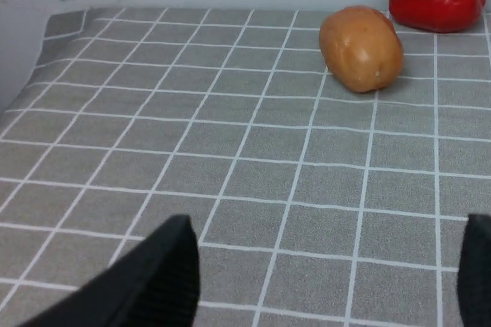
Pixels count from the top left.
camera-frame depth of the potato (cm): 38.4
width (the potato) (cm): 5.7
